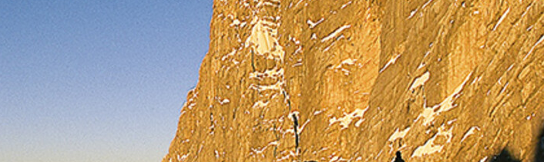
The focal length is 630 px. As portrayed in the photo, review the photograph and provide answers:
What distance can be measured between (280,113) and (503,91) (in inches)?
1820

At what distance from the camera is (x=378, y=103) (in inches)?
1996

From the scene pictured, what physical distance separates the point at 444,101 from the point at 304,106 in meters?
32.8

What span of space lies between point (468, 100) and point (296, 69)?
40.1 metres

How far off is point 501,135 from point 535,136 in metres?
2.81

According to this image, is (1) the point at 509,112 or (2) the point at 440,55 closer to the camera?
(1) the point at 509,112

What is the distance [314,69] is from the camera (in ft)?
221

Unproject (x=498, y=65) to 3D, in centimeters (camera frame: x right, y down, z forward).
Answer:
(1150, -73, 3260)

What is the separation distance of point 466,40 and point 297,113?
37.7 m

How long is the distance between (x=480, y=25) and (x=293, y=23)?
4150cm

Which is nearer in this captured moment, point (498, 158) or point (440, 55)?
point (498, 158)

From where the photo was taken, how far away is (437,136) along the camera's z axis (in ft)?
121

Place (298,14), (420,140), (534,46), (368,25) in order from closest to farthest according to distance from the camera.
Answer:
(534,46)
(420,140)
(368,25)
(298,14)

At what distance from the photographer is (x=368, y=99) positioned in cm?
5871

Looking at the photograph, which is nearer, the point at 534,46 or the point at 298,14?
the point at 534,46

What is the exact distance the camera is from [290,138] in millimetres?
71648

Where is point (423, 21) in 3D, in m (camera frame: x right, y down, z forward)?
(10.56, -4.05, 44.58)

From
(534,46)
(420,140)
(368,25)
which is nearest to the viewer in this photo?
(534,46)

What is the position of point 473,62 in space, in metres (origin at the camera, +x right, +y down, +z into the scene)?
(11.35, -0.95, 36.14)

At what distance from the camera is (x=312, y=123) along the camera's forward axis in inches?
2645

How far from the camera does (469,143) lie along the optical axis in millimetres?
32853

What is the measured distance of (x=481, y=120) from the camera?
32353 millimetres

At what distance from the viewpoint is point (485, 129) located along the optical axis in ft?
104
